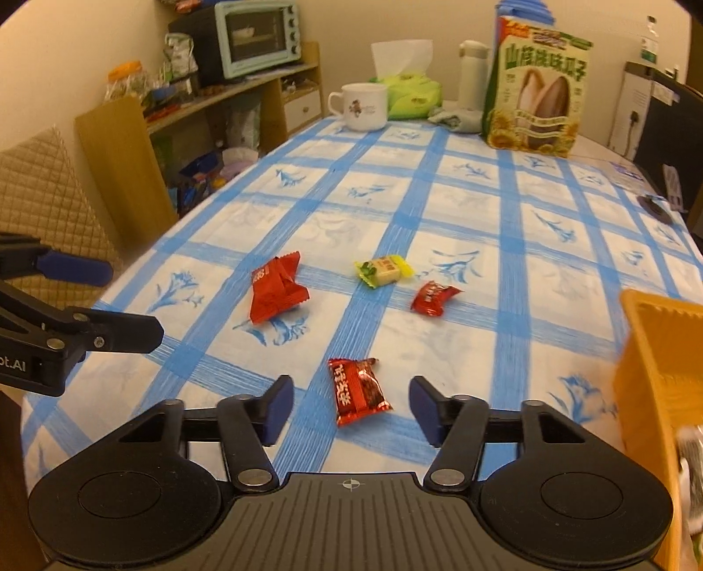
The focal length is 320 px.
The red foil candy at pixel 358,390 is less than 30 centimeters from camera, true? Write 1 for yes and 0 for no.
1

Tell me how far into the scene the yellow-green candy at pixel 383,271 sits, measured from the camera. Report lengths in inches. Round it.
11 inches

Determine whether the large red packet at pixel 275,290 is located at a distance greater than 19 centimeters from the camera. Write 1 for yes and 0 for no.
1

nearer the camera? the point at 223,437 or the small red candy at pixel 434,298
the point at 223,437

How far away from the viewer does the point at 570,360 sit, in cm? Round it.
21 centimeters

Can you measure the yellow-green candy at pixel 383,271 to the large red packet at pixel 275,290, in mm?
88 millimeters

